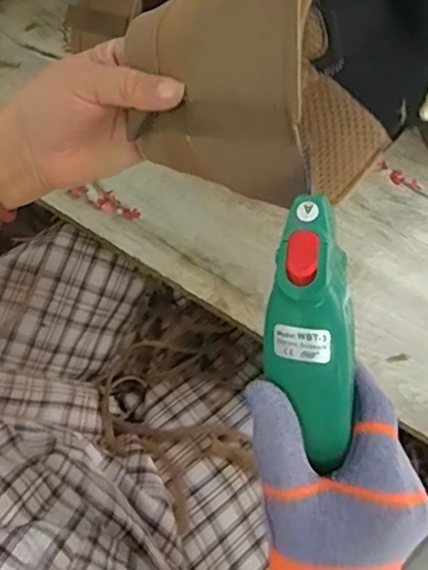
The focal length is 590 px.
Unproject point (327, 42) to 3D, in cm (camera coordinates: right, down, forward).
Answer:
(7.7, -16.4, 38.6)

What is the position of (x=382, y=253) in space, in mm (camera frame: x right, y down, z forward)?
(156, -32, 569)

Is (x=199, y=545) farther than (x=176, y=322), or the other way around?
(x=176, y=322)

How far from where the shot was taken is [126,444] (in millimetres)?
549

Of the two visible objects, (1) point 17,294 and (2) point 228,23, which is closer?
(2) point 228,23

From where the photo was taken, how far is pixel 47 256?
0.515 m

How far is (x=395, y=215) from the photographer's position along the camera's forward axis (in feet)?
1.933

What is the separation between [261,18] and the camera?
27.3 centimetres

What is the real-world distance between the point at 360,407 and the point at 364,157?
0.153m

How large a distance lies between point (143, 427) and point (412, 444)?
0.598 meters

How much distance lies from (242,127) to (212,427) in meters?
0.328

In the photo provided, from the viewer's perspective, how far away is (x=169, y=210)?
54.2cm

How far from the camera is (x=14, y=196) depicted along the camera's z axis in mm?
348

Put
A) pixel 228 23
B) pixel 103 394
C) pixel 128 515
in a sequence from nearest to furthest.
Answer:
1. pixel 228 23
2. pixel 128 515
3. pixel 103 394

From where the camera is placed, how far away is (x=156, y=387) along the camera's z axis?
1.901 ft

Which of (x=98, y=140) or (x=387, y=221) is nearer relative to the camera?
(x=98, y=140)

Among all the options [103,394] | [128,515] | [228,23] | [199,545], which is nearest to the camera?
[228,23]

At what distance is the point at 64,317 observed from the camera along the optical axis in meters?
0.520

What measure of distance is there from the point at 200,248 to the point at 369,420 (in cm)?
26.4

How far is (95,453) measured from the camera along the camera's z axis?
513 millimetres

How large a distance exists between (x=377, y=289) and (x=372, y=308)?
1.9cm

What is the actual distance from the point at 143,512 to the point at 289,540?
226 mm

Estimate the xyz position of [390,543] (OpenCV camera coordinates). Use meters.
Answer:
(0.076, 0.111, 0.294)
